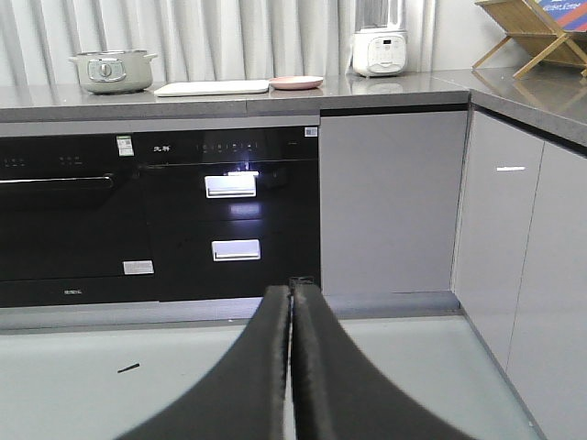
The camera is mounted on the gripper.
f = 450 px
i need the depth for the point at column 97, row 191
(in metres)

1.491 metres.

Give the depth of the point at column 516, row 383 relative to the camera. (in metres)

1.173 metres.

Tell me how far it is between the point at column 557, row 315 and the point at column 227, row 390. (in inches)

43.0 inches.

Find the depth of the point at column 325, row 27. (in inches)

74.8 inches.

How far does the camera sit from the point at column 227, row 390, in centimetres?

7.0 centimetres.

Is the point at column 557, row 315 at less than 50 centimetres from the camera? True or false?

False.

